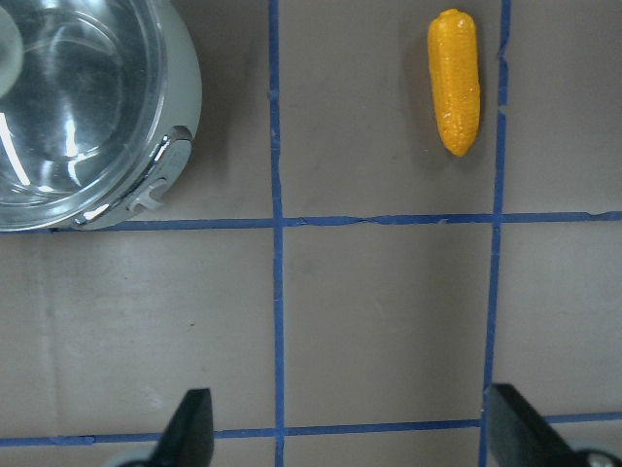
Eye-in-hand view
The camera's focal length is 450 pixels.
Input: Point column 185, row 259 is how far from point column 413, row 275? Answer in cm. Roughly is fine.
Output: 25 cm.
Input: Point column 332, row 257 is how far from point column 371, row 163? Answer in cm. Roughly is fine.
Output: 11 cm.
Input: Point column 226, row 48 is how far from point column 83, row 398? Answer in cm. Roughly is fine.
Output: 40 cm.
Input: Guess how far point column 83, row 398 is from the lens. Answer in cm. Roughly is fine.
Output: 49 cm.
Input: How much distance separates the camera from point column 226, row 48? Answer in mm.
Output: 448 mm.
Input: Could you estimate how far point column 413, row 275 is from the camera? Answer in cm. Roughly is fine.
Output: 49 cm.
